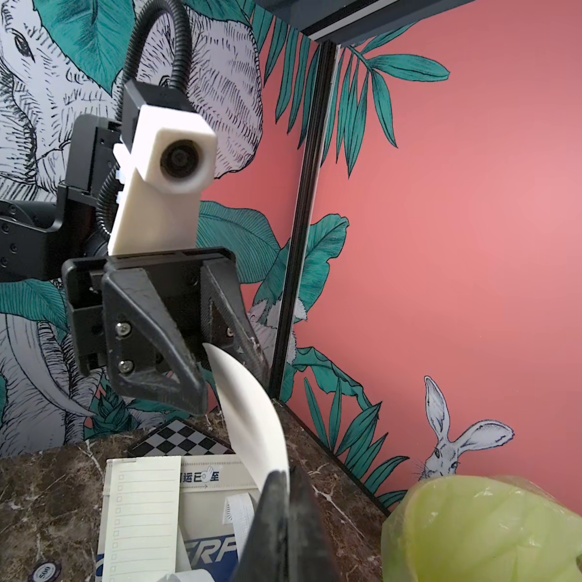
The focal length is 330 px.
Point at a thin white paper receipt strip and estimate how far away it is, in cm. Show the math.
Location: (142, 514)
Edge pixels: (106, 516), (177, 521)
Span in the image = √((177 - 106)² + (521 - 516)²) = 71 px
Real span ≈ 7.2 cm
Distance = focal length · real span / span in the image = 330 · 7.2 / 71 = 33.5 cm
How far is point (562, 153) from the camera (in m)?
0.492
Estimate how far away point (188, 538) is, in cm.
36.6
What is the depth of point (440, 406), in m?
0.632
